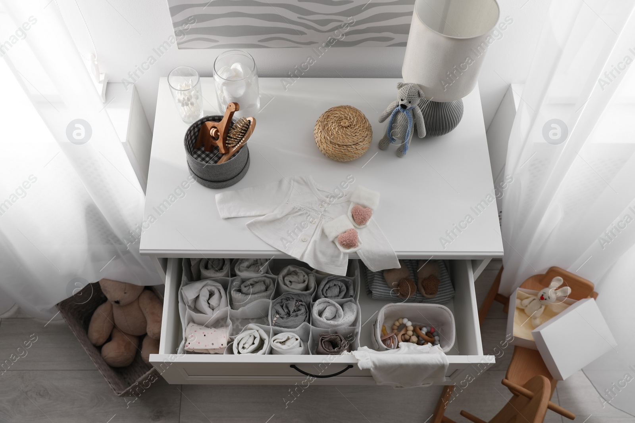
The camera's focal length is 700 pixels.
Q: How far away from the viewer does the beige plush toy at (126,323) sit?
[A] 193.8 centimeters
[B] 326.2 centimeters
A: [A]
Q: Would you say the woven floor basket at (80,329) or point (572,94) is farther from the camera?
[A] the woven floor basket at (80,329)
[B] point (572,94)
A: [A]
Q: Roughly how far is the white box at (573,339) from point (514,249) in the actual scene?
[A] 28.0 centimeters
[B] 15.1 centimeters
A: [A]
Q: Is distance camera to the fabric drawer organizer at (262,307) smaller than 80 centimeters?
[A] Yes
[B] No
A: [B]
